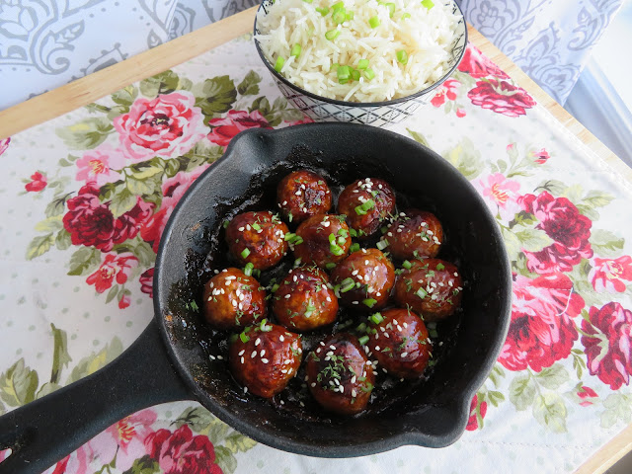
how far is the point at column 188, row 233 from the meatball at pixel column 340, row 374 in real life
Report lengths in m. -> 0.116
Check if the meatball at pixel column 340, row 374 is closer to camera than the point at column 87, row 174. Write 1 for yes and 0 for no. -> 1
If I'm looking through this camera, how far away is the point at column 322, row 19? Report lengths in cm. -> 43.7
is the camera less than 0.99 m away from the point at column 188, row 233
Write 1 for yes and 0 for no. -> 1
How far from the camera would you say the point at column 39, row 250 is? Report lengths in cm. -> 44.0
